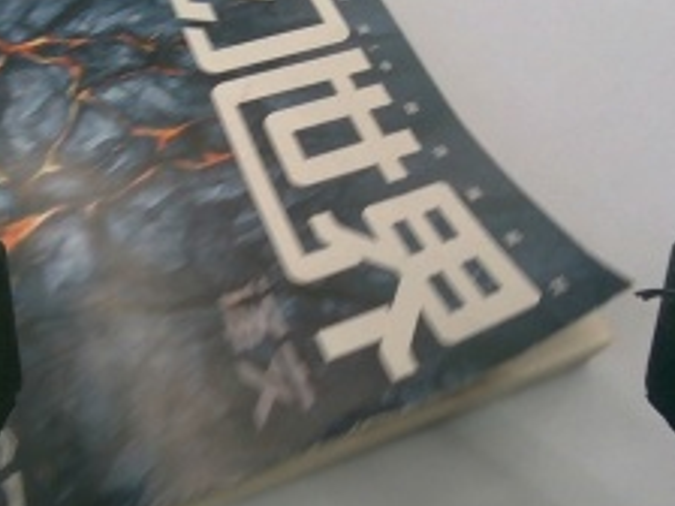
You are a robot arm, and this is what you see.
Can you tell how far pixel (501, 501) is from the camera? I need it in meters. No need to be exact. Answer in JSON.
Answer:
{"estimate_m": 0.13}
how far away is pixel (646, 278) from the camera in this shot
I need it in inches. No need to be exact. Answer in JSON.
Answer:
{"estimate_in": 6}
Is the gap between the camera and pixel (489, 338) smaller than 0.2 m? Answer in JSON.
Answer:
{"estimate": true}
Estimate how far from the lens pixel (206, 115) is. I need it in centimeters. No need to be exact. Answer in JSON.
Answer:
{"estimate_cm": 15}
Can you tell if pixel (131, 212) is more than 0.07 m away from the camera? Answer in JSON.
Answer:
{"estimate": true}
